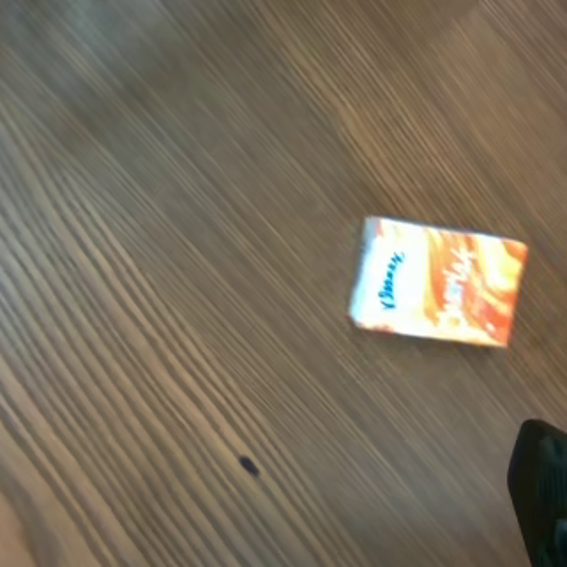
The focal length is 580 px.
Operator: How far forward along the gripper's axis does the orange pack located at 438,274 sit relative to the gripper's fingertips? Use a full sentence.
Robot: Along where the gripper points, the separation between its tips and the orange pack located at 438,274 is 162 millimeters.
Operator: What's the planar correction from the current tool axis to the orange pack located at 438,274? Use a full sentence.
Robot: The in-plane displacement from the gripper axis to the orange pack located at 438,274 amounts to 99 millimeters to the right and 54 millimeters down.
